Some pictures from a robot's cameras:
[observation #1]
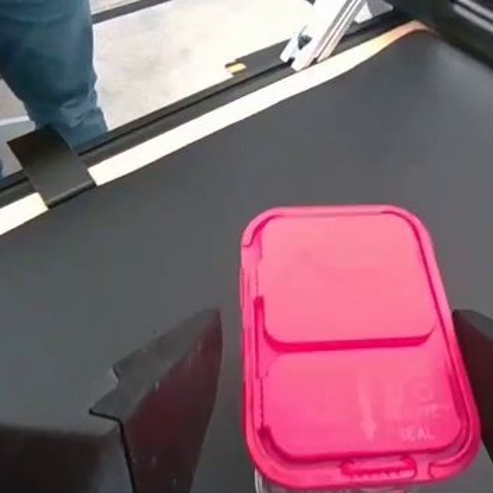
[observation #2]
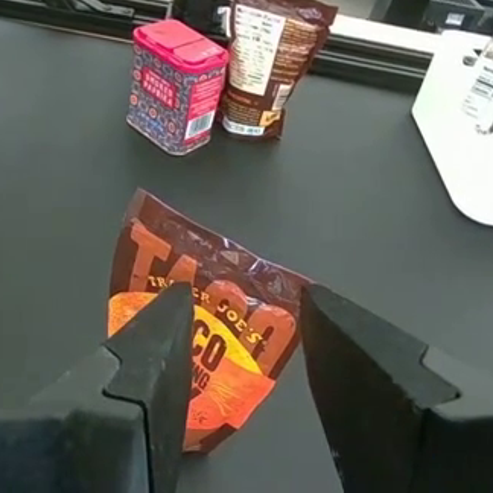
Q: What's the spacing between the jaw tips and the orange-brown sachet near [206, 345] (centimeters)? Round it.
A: about 9 cm
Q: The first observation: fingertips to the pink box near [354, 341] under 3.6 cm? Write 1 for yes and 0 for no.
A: 1
